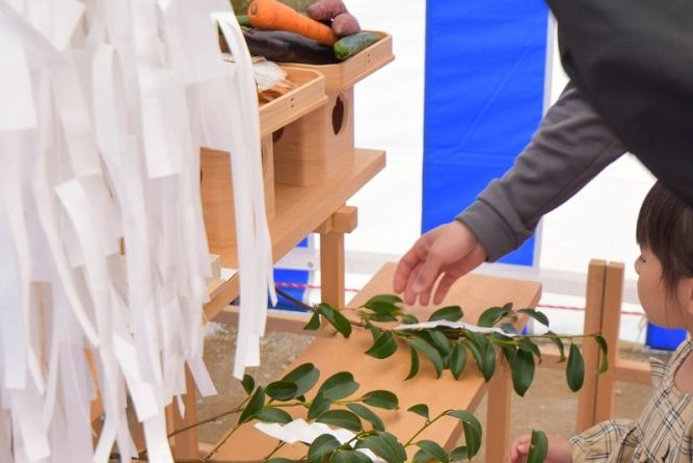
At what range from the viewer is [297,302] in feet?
4.47

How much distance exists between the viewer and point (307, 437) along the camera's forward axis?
3.38 feet

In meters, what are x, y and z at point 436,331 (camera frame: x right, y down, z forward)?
(0.11, 0.12, 1.30)

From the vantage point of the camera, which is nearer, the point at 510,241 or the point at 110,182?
the point at 110,182

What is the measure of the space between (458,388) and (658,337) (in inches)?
70.9

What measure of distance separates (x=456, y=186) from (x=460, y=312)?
1345 millimetres

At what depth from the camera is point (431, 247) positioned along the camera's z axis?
53.0 inches

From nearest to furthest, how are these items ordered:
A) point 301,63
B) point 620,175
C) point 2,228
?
point 2,228
point 301,63
point 620,175

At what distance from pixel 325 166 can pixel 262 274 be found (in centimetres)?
79

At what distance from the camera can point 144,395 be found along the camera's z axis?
0.52 m

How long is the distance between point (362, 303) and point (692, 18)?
86 centimetres

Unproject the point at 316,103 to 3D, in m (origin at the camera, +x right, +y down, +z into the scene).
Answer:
(-0.03, -0.15, 1.23)

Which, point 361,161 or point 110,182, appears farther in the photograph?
point 361,161

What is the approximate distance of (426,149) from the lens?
265 cm

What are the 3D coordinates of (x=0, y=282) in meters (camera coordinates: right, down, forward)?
(-0.15, 0.02, 0.47)

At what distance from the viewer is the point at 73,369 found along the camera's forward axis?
0.52 m

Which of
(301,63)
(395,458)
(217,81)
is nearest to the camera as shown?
(217,81)

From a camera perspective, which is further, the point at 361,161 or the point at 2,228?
the point at 361,161

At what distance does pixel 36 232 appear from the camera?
1.59ft

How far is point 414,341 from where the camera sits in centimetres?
130

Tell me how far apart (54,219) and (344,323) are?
0.84 metres

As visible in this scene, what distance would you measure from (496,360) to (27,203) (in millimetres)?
903

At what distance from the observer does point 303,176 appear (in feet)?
4.56
